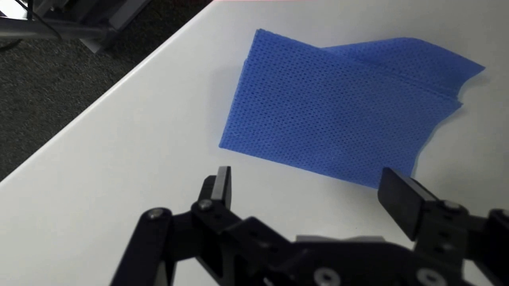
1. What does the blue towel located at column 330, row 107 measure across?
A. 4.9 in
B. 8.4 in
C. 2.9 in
A
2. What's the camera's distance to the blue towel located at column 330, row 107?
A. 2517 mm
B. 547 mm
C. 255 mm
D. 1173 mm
C
